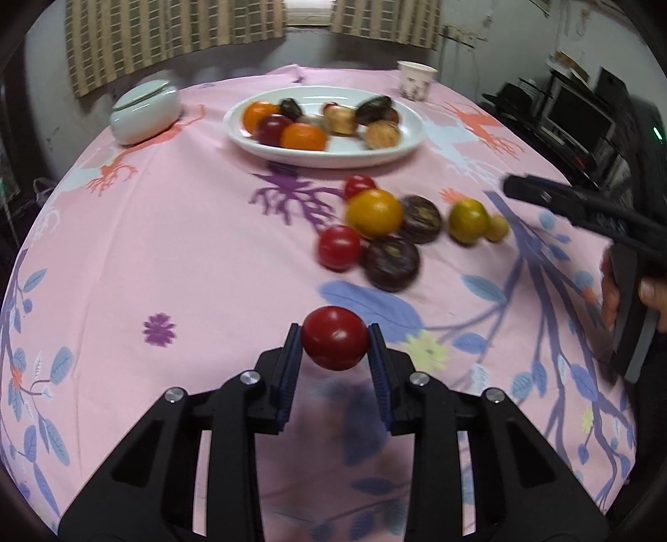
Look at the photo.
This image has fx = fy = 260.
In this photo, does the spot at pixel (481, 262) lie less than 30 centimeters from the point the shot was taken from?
Yes
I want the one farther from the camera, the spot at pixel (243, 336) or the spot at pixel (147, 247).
The spot at pixel (147, 247)
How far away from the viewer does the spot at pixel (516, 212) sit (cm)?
24.1 centimeters
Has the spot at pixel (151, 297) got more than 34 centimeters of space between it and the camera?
No
